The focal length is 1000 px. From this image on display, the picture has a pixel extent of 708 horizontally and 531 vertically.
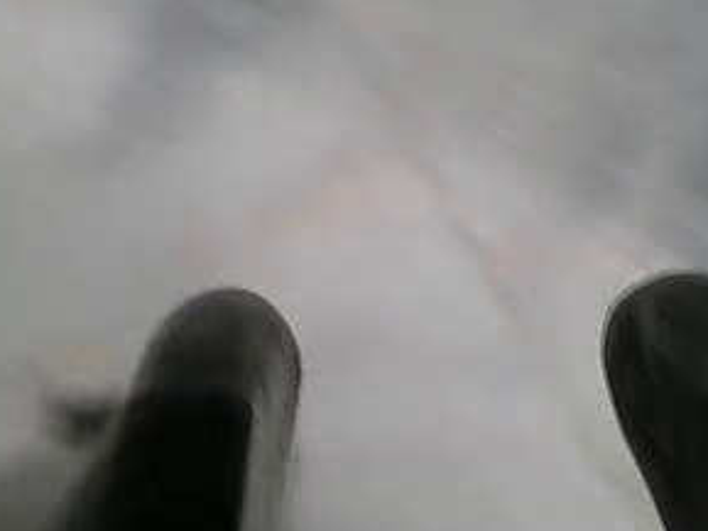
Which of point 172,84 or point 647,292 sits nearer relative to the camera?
point 647,292

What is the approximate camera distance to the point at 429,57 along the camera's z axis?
24.95 inches

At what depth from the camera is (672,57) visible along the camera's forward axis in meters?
0.640

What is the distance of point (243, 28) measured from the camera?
24.88 inches

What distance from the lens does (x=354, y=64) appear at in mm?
632

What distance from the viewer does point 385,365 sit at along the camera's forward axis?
2.046ft

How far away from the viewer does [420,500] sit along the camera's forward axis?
62.2 centimetres

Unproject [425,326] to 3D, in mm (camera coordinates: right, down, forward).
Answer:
(44, 39, 625)

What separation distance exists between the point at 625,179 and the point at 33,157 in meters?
0.375

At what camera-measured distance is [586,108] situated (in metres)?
0.635

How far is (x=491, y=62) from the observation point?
2.082 ft

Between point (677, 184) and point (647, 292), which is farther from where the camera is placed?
point (677, 184)

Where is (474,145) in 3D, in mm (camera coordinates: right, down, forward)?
(75, -75, 632)

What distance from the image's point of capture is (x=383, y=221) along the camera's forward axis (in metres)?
0.628

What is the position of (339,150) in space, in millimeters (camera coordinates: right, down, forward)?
(-10, -72, 629)

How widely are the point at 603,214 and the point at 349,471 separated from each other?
0.228m

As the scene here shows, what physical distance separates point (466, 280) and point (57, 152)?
271mm

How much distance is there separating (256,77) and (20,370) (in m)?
0.238

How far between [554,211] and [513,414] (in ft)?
0.429

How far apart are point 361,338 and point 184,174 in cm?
15.2

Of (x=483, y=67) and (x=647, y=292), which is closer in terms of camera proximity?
(x=647, y=292)
